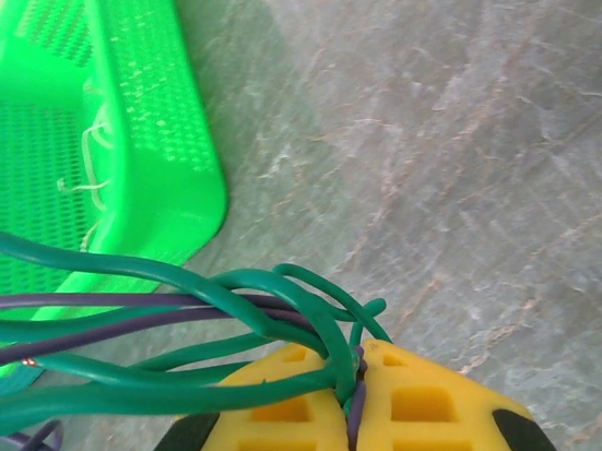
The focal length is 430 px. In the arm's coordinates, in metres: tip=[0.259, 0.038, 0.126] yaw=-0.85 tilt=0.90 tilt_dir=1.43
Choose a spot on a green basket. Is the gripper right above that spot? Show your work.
Green basket: pixel (113, 170)
Going straight down, the gripper lands at: (355, 361)
Gap right in the picture ≈ -0.173 m
Gap up in the picture ≈ 0.075 m
Picture right, in the arm's axes = (cos(yaw), sin(yaw)) = (cos(-0.85), sin(-0.85)) = (0.660, -0.751)
Picture up, in the arm's axes = (-sin(yaw), cos(yaw)) = (0.751, 0.660)
Move = gap right · picture right + gap up · picture up = -0.173 · (0.660, -0.751) + 0.075 · (0.751, 0.660) = (-0.058, 0.179) m
Target = tip + move = (0.259, 0.038) + (-0.058, 0.179) = (0.201, 0.217) m
Length of the move = √((-0.058)² + 0.179²) = 0.188 m
Lined up (within 0.02 m)? 0.188 ≥ 0.02, so no
